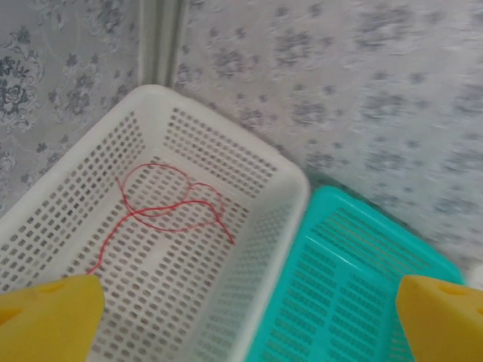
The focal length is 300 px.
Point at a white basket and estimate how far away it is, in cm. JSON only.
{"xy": [189, 293], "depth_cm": 39.0}
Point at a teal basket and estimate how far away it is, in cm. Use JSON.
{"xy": [330, 312], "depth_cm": 44.4}
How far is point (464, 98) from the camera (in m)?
0.276
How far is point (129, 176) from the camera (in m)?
0.426
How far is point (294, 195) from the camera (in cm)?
39.4
